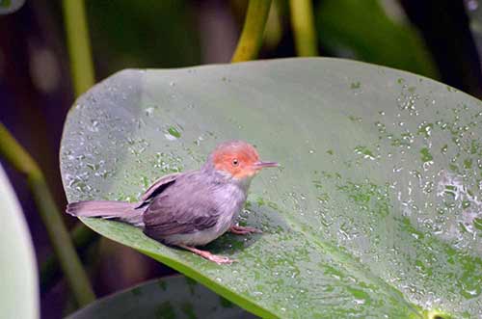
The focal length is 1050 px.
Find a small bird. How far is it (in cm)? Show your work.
Position in the image: (190, 200)
Edge pixels: (66, 212), (277, 164)
Span in the image = sqrt((277 - 66)^2 + (212 - 164)^2) = 216 px
True span ≈ 11.0 cm
Depth = focal length * true span / span in the image = 1050 * 11.0 / 216 = 53.5 cm
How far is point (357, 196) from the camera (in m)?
0.565
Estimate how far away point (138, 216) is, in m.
0.537
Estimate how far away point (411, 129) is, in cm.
59.0
